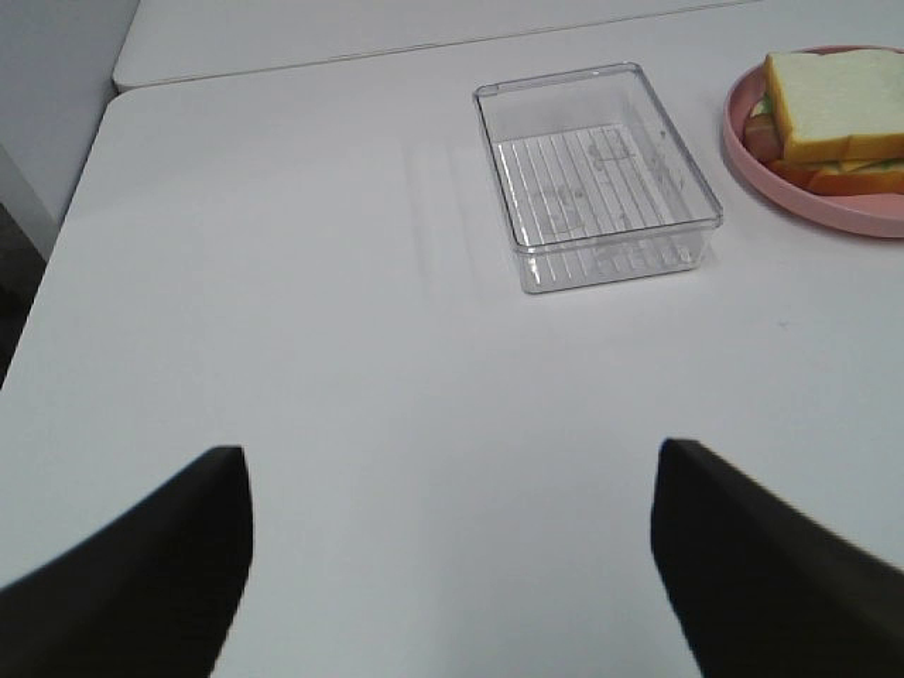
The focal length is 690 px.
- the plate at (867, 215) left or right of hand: Right
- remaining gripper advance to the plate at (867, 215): 34.6 centimeters
